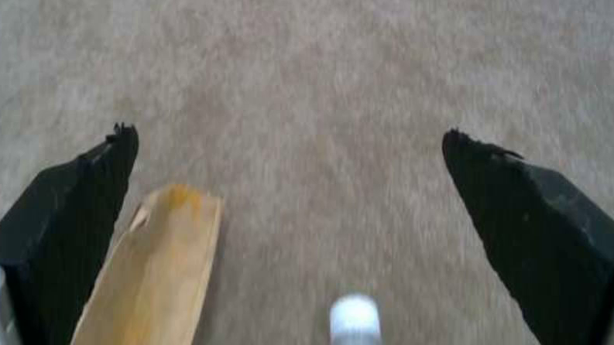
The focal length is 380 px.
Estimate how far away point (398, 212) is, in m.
0.309
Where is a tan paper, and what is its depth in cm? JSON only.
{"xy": [134, 335], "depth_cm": 22.4}
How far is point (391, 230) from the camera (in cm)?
30.1
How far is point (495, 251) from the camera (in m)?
0.100
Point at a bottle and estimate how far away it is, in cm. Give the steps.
Pixel: (353, 315)
Opposite edges: (331, 342), (380, 338)
Size in the image = √((380 - 331)² + (342 - 338)²) = 49 px
Actual size ≈ 2.9 cm
Depth = focal length × actual size / size in the image = 380 × 2.9 / 49 = 22.5 cm
